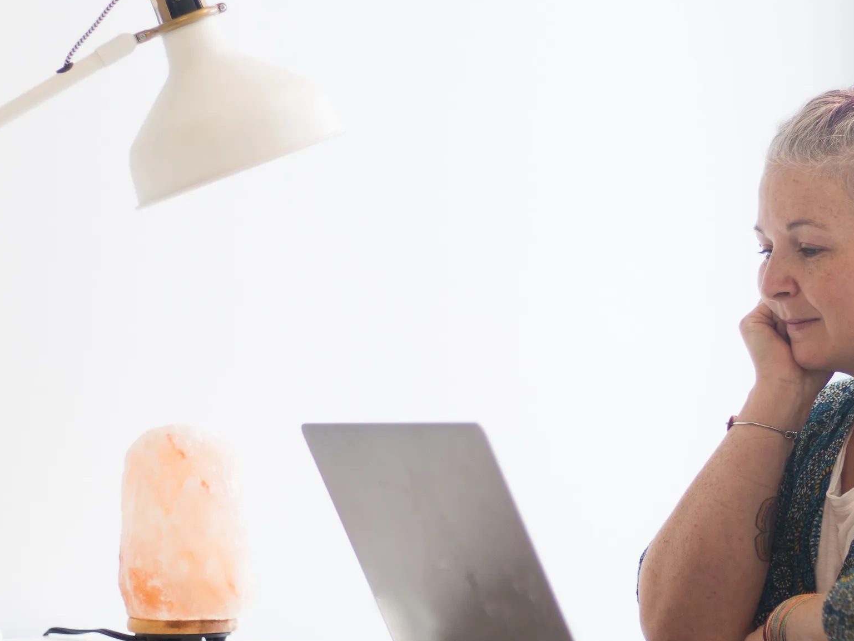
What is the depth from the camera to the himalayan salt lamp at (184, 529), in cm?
175.9
